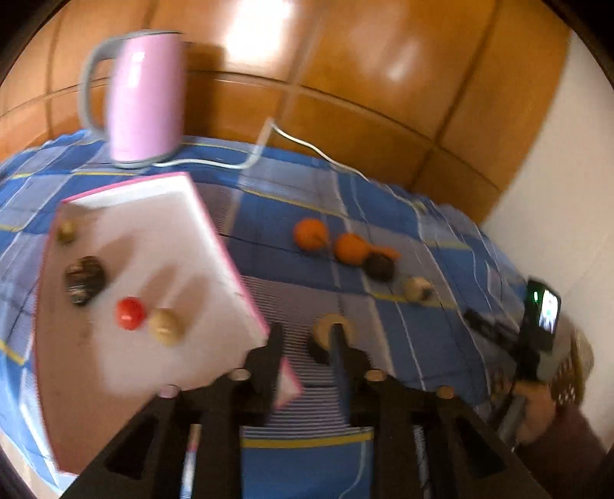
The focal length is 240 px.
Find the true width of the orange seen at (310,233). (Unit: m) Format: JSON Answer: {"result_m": 0.041}
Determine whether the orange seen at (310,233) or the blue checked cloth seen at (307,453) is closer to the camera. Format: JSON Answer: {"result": "blue checked cloth"}
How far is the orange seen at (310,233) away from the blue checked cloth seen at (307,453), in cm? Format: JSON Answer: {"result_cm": 22.1}
